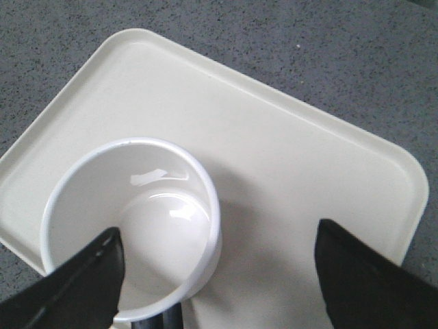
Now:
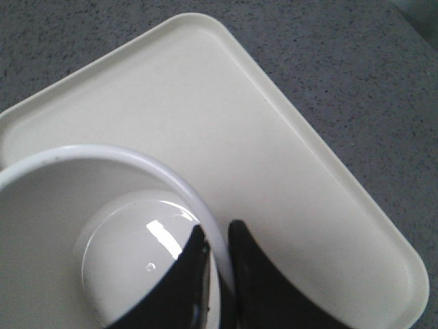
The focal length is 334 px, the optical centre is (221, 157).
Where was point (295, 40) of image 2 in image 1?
[219, 19]
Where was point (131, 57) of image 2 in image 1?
[81, 89]
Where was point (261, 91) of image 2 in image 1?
[203, 71]
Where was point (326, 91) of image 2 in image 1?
[261, 49]
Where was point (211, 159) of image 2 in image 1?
[180, 144]
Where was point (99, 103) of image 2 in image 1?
[66, 136]
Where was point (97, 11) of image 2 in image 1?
[42, 65]
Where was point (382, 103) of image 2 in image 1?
[316, 38]
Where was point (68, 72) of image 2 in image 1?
[32, 123]
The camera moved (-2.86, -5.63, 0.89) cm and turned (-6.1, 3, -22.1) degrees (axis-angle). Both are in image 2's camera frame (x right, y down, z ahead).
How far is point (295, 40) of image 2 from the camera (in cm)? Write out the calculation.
Same point in image 1: (219, 19)
Lens distortion: small
Corrected for the turn = (219, 19) rotated by (6.1, -3, 22.1) degrees = (263, -17)
Disparity in y = -17 − 40 = -57 px
Pixels from centre = -17 − 157 = -174 px
Depth = (focal length × move down − pixels from centre × move ahead) / disparity = (334 × (-5.63) − (-174) × 0.89) / (-57) = (-1880.42 − (-154.86)) / (-57) = -1725.56 / (-57) = 30.3 cm
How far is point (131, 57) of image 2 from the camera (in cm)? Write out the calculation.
Same point in image 1: (81, 89)
Lens distortion: small
Corrected for the turn = (81, 89) rotated by (6.1, -3, 22.1) degrees = (100, -5)
Disparity in y = -5 − 57 = -62 px
Pixels from centre = -5 − 157 = -162 px
Depth = (focal length × move down − pixels from centre × move ahead) / disparity = (334 × (-5.63) − (-162) × 0.89) / (-62) = (-1880.42 − (-144.18)) / (-62) = -1736.24 / (-62) = 28.0 cm
